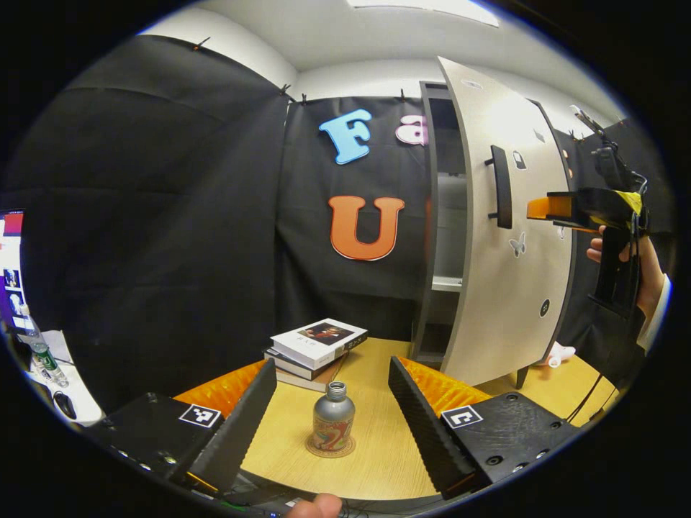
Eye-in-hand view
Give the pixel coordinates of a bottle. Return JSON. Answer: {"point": [333, 419]}
